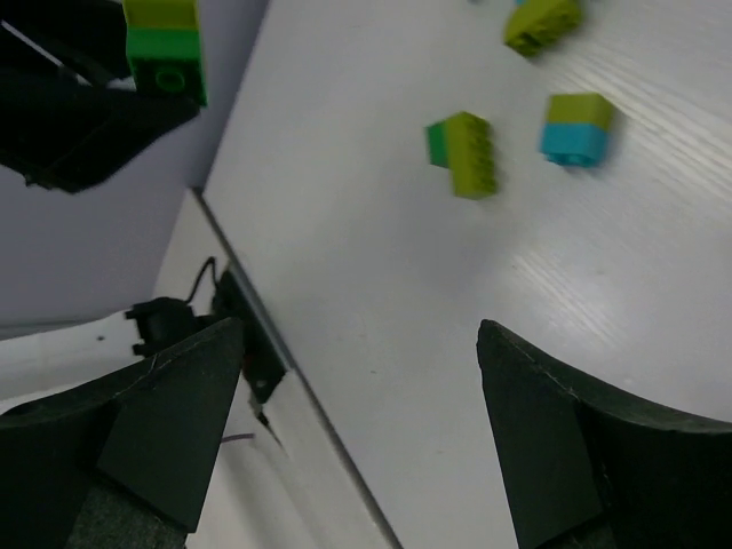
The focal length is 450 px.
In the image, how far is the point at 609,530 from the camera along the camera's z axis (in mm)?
69

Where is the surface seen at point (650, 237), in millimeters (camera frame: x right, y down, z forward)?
(174, -22, 281)

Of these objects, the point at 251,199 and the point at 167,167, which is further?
the point at 167,167

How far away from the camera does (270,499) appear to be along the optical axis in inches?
24.26

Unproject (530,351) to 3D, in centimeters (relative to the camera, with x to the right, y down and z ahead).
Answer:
(3.8, 2.0, 11.1)

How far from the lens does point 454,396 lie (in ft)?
1.27

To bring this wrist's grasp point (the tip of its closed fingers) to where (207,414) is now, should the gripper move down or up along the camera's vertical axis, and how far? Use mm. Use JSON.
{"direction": "down", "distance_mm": 19}

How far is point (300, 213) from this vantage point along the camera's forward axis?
549 millimetres

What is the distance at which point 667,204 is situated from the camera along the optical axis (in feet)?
0.90

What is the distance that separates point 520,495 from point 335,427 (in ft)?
1.39

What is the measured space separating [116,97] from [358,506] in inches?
16.96

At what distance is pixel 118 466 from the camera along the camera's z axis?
0.08 meters

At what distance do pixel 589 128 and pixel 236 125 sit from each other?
1.731ft

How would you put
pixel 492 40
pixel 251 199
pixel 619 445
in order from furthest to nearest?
pixel 251 199 > pixel 492 40 > pixel 619 445

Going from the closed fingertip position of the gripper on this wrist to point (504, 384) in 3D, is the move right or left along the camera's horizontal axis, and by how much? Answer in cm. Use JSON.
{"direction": "right", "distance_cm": 3.9}

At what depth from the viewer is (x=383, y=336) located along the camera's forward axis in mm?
448

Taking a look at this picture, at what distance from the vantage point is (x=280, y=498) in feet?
1.97

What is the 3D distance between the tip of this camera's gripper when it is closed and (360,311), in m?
0.32

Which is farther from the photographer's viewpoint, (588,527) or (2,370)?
(2,370)

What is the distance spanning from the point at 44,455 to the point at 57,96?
0.20m

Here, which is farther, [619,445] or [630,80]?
[630,80]

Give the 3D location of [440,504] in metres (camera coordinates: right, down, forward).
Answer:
(0.059, 0.208, 0.399)

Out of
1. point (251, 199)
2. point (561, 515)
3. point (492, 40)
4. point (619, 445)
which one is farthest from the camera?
point (251, 199)

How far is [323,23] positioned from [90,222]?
1.620 ft

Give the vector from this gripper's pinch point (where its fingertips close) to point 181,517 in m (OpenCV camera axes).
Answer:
(-0.040, 0.038, -0.046)

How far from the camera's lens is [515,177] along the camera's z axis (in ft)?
1.14

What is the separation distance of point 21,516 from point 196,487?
5.4 centimetres
